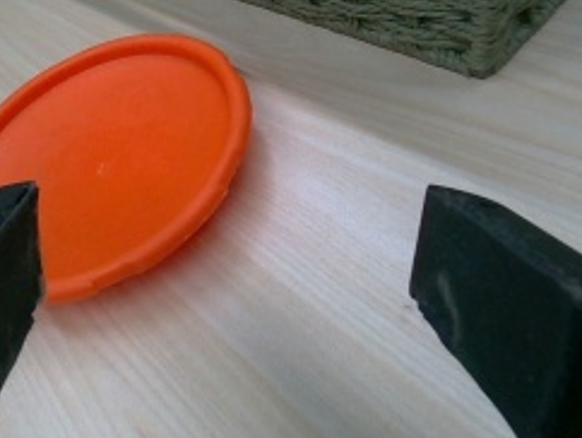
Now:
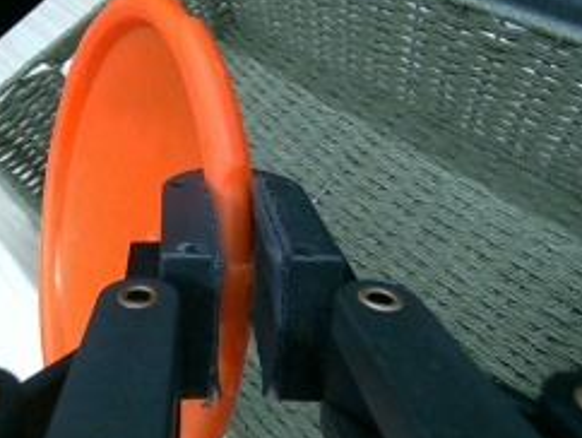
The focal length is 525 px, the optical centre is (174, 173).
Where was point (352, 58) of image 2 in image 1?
out of view
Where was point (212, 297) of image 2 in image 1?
on the gripper
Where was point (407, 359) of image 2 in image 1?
on the gripper
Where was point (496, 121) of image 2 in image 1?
out of view
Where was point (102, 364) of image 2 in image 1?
on the gripper
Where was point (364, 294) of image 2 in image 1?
on the gripper
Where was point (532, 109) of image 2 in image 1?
out of view
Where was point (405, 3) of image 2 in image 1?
out of view
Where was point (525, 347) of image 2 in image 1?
out of view
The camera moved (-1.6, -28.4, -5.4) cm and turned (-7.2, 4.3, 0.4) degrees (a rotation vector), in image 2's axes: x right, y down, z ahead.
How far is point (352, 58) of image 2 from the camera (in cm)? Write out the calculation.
In image 1: out of view, so can't triangulate
Depth by eye ≈ 40.2 cm
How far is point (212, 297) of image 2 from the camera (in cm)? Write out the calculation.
In image 1: it moves with the camera, so can't triangulate
Depth by eye ≈ 7.8 cm
